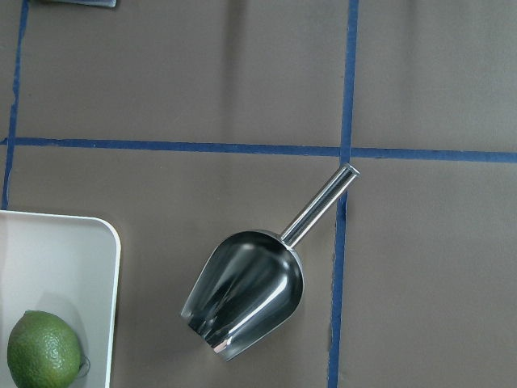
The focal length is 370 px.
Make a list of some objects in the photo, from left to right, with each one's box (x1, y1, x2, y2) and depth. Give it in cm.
white tray: [0, 211, 120, 388], 43.7 cm
green lime: [7, 310, 82, 388], 38.2 cm
metal scoop: [181, 164, 359, 361], 36.8 cm

